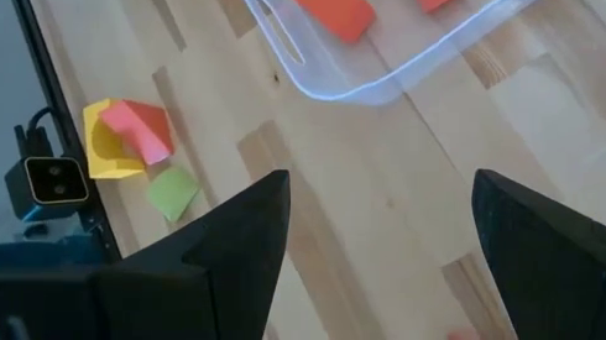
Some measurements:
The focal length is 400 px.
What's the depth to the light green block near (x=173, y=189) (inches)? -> Roughly 12.3 in
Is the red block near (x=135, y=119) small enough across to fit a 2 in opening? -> Yes
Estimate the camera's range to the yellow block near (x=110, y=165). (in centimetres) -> Roughly 31.8 cm
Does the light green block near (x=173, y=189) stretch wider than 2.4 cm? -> Yes
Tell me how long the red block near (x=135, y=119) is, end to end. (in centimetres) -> Roughly 5.9 cm
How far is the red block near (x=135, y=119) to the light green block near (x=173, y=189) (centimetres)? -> Roughly 6.4 cm
